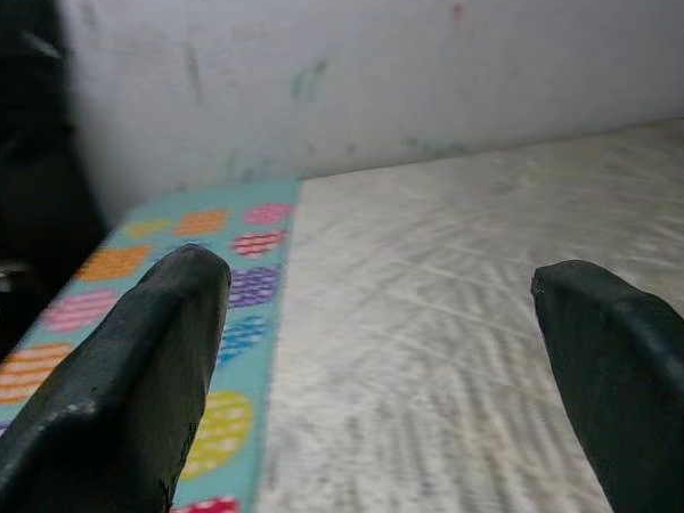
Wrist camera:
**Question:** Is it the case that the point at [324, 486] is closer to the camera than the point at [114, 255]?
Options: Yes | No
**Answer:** Yes

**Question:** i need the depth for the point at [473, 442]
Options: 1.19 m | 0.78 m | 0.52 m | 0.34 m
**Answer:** 0.52 m

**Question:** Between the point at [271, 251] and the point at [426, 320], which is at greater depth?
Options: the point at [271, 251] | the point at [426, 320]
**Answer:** the point at [271, 251]

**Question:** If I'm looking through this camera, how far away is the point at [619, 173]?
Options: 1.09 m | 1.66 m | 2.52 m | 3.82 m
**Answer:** 1.09 m

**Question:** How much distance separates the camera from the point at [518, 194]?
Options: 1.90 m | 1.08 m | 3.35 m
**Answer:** 1.08 m

